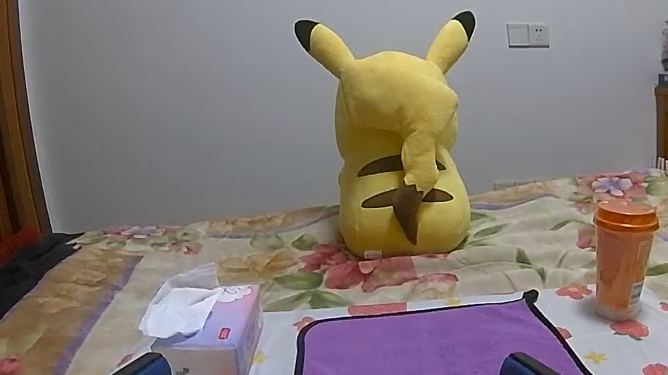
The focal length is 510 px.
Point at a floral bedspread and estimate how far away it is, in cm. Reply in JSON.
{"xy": [73, 329], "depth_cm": 63.3}
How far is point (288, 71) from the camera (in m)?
1.73
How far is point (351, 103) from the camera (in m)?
0.81
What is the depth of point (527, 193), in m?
1.09
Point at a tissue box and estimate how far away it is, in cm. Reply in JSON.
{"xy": [210, 360], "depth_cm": 47.5}
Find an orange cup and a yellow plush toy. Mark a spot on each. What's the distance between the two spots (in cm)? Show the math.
Orange cup: at (625, 227), depth ≈ 50.3 cm
Yellow plush toy: at (404, 196), depth ≈ 80.0 cm
Offset across the image ≈ 22.2 cm
Depth offset = 80.0 - 50.3 = 29.7 cm
Straight-line distance = √(offset across the image² + depth offset²) = √(22.2² + 29.7²) = 37.1 cm
